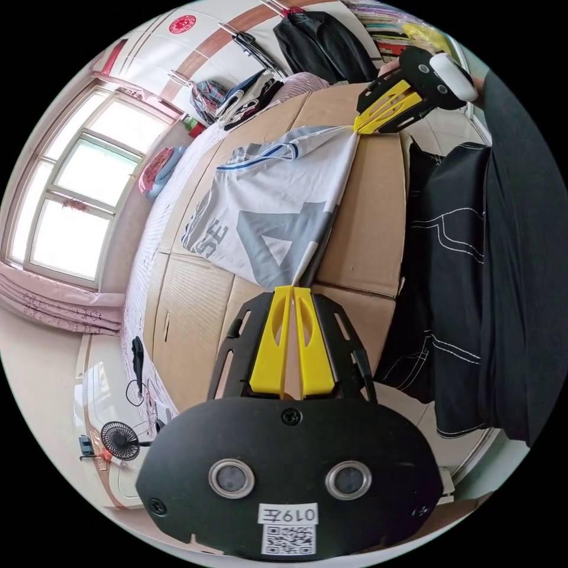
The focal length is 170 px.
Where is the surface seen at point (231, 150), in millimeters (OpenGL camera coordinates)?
(-257, 642, -595)

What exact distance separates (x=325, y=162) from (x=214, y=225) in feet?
1.127

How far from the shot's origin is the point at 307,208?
28.4 centimetres

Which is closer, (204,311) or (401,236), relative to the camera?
(401,236)

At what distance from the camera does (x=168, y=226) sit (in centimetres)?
84.6

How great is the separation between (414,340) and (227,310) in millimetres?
359

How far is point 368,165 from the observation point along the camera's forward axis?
0.236 meters

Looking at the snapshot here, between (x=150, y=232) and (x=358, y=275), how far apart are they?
203.6 cm

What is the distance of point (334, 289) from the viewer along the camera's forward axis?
241mm

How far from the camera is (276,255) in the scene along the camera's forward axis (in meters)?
0.296

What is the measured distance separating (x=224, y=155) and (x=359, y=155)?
0.698m

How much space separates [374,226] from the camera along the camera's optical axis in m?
0.222

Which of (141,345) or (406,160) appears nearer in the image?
(406,160)

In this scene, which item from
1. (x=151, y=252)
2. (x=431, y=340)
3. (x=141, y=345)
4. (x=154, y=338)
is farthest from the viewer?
(x=151, y=252)

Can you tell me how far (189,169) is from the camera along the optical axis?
1090 mm

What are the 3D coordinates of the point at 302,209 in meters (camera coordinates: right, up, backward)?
(0.031, 0.147, -0.290)

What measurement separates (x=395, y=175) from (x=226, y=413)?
0.354 metres

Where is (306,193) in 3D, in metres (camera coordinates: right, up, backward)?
(0.040, 0.183, -0.291)

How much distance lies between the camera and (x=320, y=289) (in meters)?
0.252

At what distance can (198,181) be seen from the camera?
0.729 m

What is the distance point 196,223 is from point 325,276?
468 millimetres

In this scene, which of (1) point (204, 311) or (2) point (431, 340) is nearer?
(2) point (431, 340)

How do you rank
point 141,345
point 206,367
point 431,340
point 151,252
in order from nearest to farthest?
point 431,340
point 206,367
point 141,345
point 151,252
